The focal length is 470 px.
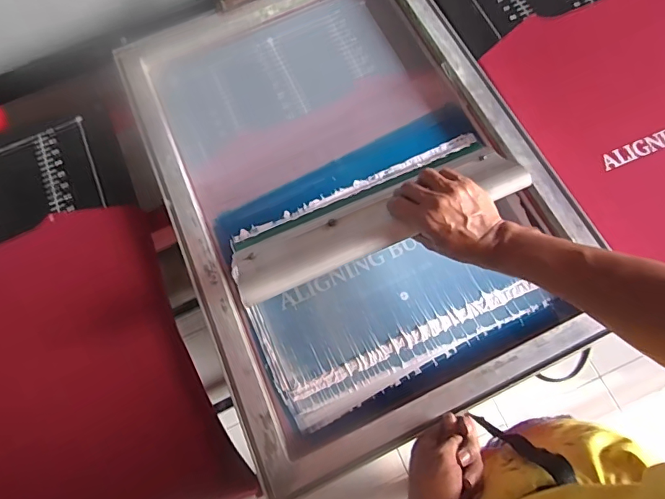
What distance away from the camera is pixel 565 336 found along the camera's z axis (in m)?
0.51

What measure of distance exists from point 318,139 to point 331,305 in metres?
0.24

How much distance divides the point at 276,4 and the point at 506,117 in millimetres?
391

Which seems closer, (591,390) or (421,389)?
(421,389)

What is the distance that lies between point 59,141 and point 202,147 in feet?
0.70

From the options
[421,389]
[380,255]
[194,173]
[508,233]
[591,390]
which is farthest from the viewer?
[591,390]

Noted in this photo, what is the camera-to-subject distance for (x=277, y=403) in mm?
553

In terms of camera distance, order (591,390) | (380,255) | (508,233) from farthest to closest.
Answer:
(591,390), (380,255), (508,233)

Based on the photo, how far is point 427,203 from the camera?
490mm

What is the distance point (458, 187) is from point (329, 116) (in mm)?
262

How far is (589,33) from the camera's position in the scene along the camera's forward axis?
651 millimetres

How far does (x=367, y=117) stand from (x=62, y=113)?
1.748ft

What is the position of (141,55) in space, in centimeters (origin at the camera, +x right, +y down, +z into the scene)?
(-28.5, -29.3, 70.7)

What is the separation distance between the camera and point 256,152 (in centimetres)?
67.7

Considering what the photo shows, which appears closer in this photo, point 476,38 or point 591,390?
point 476,38

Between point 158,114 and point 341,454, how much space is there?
0.52m

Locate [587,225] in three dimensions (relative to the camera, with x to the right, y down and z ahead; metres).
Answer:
(0.308, -0.029, 0.550)

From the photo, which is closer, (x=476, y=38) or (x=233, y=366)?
(x=233, y=366)

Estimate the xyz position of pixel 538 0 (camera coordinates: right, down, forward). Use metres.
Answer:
(0.326, -0.394, 0.707)

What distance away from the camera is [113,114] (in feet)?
2.39

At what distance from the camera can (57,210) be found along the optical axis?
664 mm

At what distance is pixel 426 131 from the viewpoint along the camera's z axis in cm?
64.2

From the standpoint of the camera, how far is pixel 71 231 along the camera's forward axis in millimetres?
644
